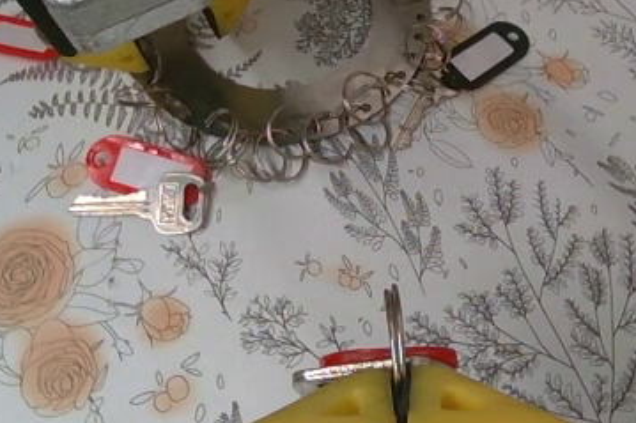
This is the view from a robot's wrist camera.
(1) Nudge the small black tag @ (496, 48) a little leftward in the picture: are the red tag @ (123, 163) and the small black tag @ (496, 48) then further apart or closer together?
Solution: Closer together.
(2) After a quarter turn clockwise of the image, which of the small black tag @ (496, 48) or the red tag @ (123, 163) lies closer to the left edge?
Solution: The red tag.
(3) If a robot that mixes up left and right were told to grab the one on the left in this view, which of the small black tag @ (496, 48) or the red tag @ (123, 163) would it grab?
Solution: The small black tag.
